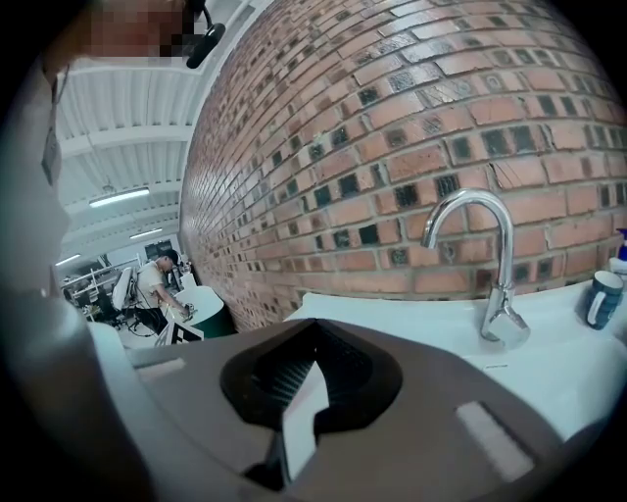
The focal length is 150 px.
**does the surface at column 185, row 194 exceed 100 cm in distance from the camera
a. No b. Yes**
b.

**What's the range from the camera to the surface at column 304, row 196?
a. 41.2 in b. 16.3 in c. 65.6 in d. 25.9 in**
b.

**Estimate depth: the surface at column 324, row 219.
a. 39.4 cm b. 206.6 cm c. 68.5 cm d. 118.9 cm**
a.

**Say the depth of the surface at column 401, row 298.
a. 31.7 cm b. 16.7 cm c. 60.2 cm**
a.

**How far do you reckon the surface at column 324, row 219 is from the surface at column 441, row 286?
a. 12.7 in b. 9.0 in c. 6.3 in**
a.

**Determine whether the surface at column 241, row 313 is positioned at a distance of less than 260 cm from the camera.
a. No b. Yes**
b.

